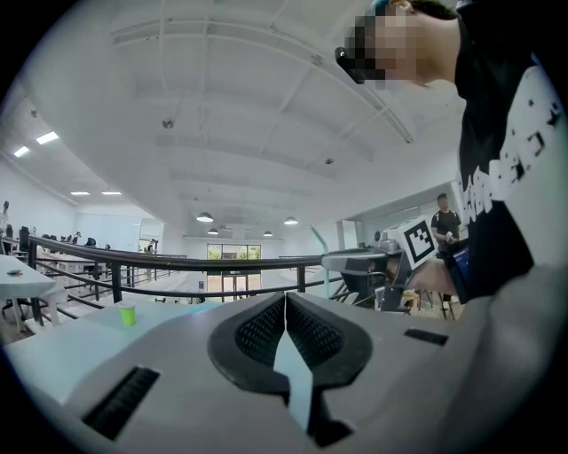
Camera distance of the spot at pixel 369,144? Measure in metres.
2.862 metres.
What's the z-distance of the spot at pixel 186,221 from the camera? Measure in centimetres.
560.4 centimetres.
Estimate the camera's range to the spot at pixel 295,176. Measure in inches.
176.2 inches.
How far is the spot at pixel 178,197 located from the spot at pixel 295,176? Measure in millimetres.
4654 millimetres.
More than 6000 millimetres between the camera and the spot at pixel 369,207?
No.
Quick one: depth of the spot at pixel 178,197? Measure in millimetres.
4543 millimetres.
